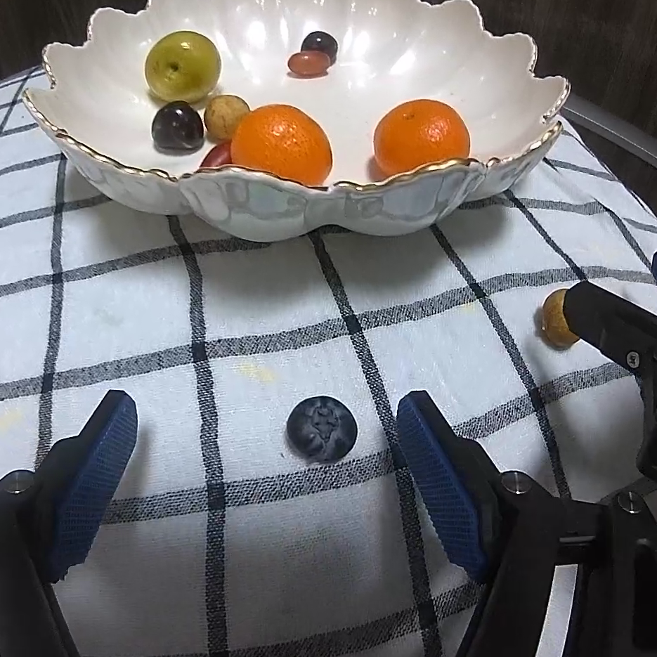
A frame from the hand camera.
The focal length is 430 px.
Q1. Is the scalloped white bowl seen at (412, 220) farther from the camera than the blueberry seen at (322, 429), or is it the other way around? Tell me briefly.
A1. The scalloped white bowl is the farther one.

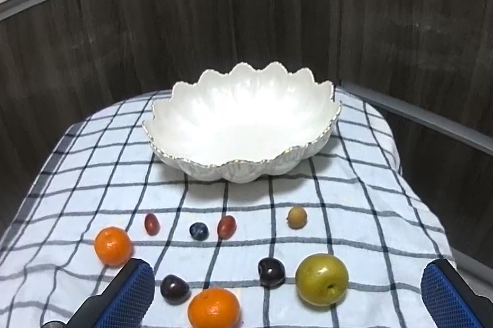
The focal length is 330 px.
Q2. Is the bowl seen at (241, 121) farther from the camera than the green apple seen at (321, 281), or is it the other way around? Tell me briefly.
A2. The bowl is the farther one.

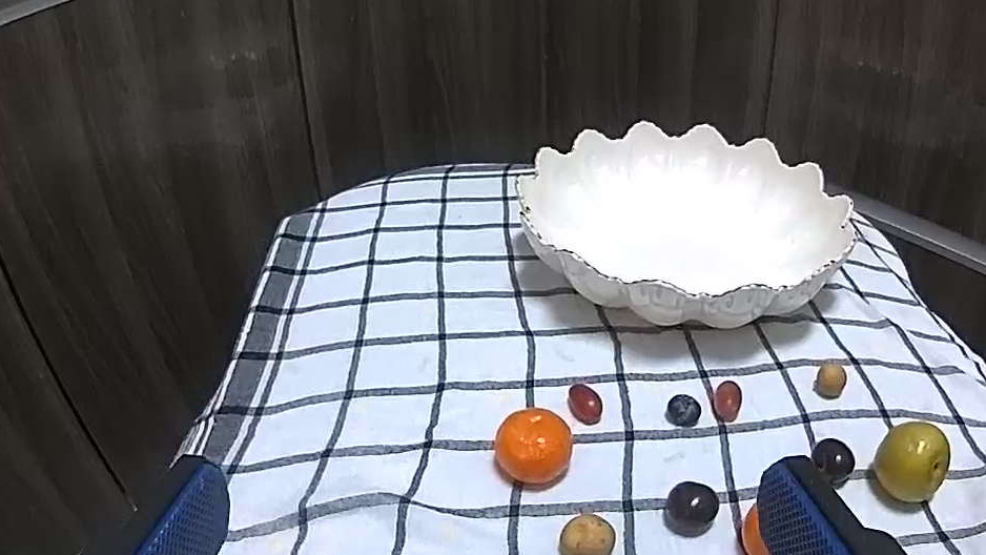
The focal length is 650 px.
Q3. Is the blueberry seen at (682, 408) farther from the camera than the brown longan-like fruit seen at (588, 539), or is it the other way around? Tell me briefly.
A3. The blueberry is the farther one.

